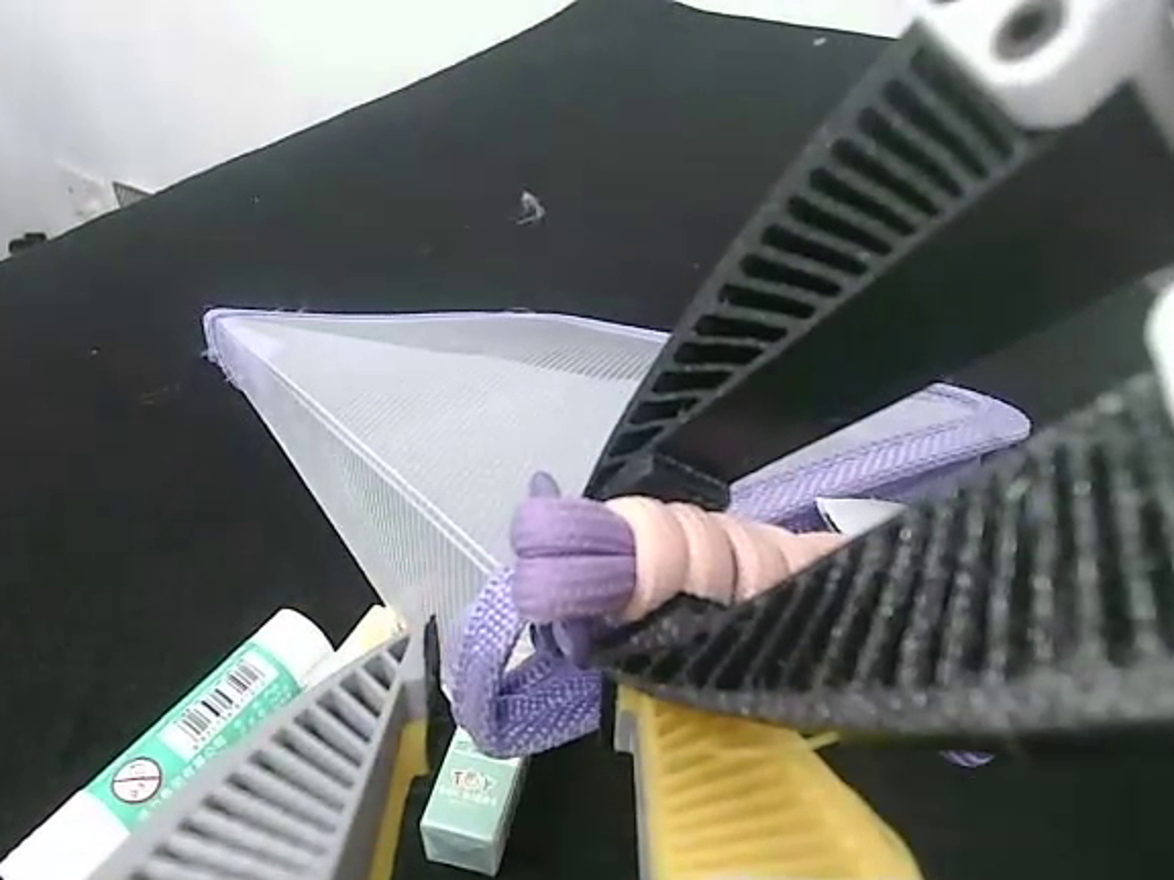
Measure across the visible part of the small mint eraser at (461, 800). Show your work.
True size: about 1.8 cm
Endpoints: (432, 792), (513, 815)
Size in the image = sqrt((513 - 432)^2 + (815 - 792)^2) = 84 px
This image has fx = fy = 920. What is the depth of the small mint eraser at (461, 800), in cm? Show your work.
Distance = focal length * true size / size in the image = 920 * 1.8 / 84 = 19.7 cm
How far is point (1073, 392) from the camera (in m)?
0.299
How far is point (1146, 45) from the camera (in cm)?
7.0
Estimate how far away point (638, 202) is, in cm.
43.9
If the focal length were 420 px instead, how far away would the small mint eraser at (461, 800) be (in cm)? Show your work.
Distance = focal length * true size / size in the image = 420 * 1.8 / 84 = 9.0 cm
